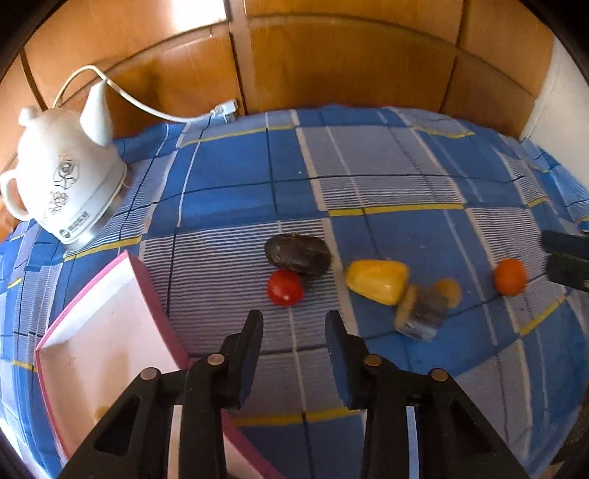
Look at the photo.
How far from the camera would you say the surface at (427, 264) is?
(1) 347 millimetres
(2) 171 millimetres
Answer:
2
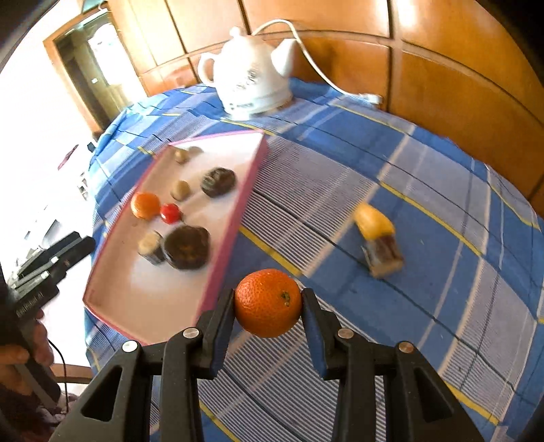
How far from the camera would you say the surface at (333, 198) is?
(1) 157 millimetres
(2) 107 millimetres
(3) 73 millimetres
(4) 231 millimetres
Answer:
4
